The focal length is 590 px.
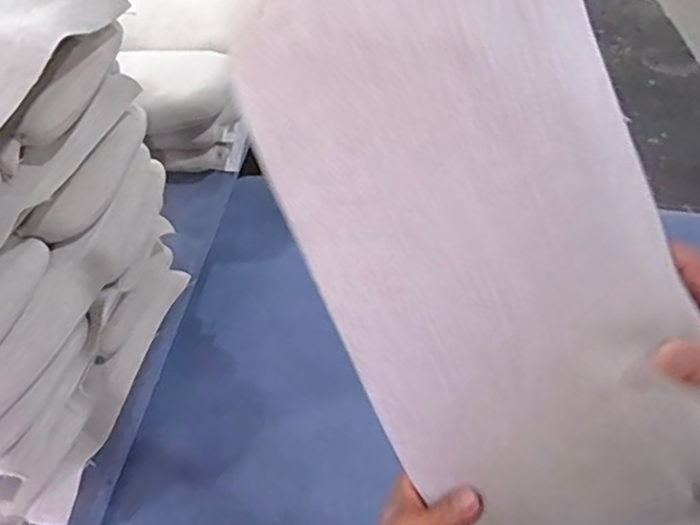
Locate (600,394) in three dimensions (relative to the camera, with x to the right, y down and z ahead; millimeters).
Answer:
(147, 78, 376)

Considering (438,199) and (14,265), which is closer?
(438,199)

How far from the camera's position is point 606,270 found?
1.189 ft

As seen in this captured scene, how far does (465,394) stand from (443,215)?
0.126m

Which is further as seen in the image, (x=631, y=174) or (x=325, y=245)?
(x=325, y=245)

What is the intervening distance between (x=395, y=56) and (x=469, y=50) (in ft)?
0.135

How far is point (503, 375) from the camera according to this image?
0.397 metres

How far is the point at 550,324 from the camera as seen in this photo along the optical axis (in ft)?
1.233

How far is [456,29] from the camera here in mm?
323

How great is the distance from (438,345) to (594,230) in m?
0.122

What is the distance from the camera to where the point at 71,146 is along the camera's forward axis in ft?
1.764

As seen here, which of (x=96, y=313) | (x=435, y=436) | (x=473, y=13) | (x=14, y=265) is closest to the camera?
(x=473, y=13)

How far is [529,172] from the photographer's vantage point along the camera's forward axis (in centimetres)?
35.1

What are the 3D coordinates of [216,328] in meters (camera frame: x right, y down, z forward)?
(-0.206, 0.100, 0.899)

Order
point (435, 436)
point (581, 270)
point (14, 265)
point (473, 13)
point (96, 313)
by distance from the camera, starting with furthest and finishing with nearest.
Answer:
point (96, 313)
point (14, 265)
point (435, 436)
point (581, 270)
point (473, 13)

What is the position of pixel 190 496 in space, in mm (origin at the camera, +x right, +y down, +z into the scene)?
(-196, 284, 723)

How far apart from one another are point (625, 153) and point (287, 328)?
59.1cm

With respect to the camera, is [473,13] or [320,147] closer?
[473,13]

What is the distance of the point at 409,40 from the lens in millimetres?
335

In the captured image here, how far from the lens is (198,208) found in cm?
100.2

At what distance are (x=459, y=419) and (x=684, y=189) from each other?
93.08 inches

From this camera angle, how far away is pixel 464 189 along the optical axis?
0.365 meters
